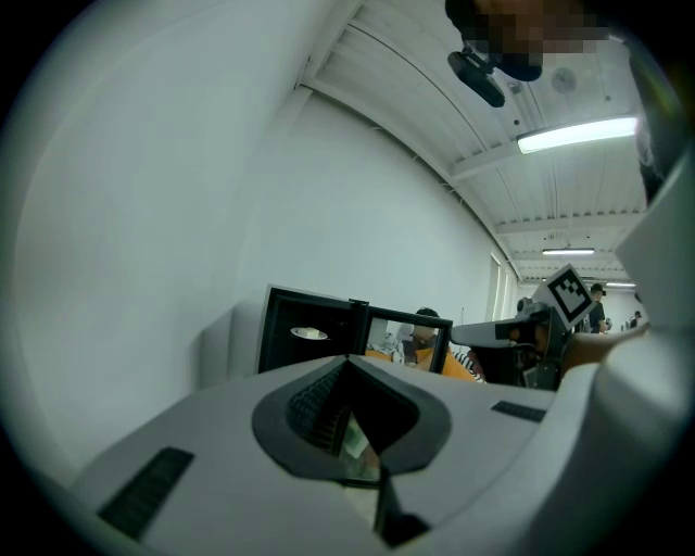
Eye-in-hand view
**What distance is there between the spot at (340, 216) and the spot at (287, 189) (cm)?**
roughly 44.0 cm

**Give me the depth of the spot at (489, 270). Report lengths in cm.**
roughly 279.0 cm

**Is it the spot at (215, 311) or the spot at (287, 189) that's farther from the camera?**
the spot at (287, 189)

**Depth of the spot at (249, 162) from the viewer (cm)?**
roughly 88.0 cm

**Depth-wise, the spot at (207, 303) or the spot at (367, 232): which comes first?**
the spot at (207, 303)

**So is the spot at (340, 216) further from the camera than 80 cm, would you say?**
yes

